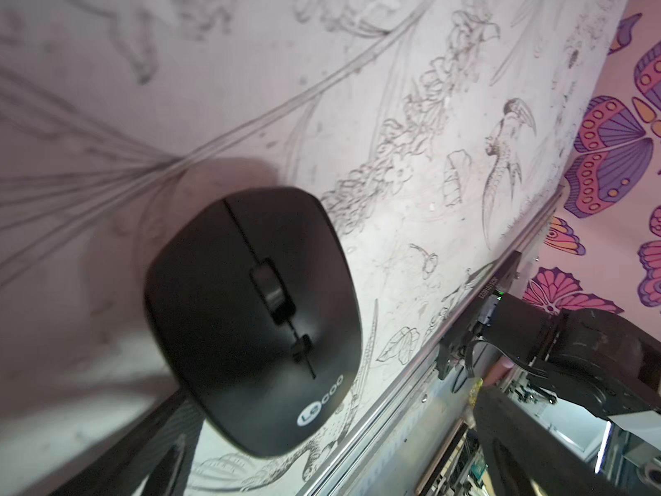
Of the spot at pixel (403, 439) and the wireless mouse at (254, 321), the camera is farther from the spot at pixel (403, 439).
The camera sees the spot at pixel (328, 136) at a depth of 4 inches.
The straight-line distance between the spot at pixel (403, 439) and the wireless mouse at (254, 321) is 13 inches.
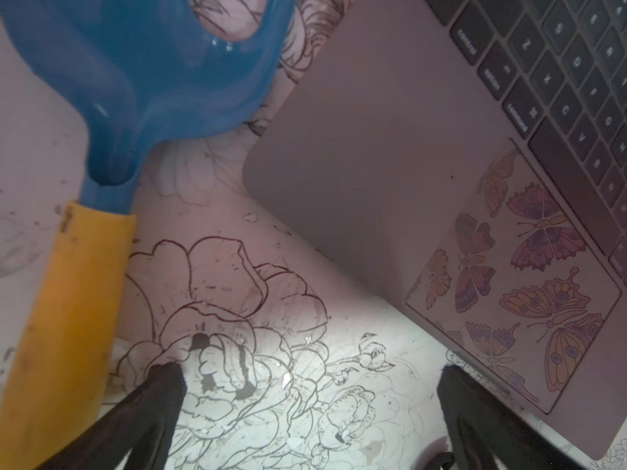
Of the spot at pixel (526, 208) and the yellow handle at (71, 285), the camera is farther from the spot at pixel (526, 208).
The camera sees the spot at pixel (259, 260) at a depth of 4 inches.
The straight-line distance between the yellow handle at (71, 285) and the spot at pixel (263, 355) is 3 inches.
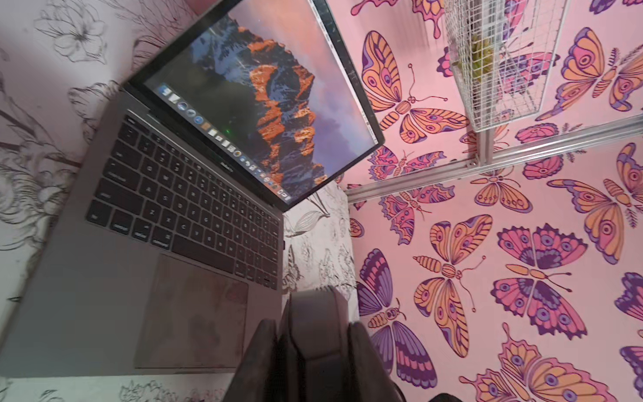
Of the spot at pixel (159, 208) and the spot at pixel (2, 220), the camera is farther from the spot at pixel (159, 208).
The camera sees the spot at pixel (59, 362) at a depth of 8 inches.
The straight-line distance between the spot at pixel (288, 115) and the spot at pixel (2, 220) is 10 inches.
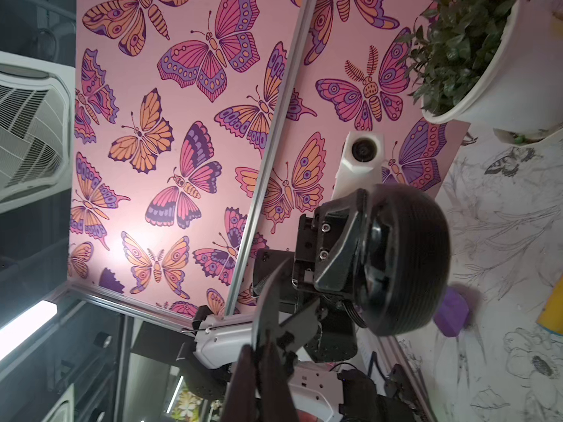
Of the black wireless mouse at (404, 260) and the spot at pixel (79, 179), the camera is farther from the spot at pixel (79, 179).
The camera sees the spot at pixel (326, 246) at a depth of 8 inches.
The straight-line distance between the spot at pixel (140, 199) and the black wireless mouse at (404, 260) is 31 inches.
